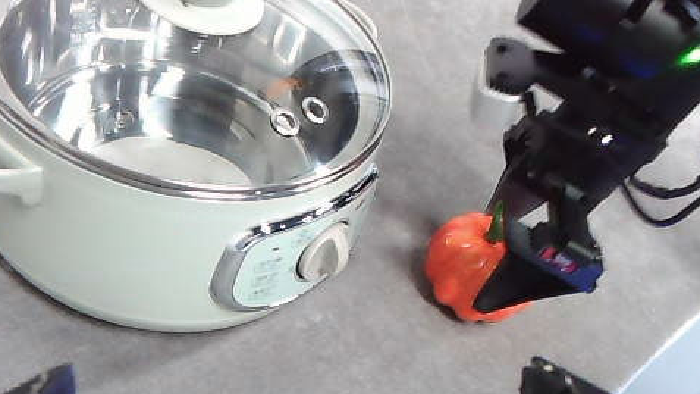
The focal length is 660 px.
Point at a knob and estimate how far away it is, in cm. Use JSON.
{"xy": [325, 258], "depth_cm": 37.5}
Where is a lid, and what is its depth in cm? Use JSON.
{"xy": [242, 96], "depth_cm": 47.9}
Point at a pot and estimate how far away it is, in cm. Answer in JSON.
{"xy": [168, 103], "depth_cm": 48.8}
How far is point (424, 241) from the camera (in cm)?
52.9
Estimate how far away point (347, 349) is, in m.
0.442
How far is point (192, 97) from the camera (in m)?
0.485
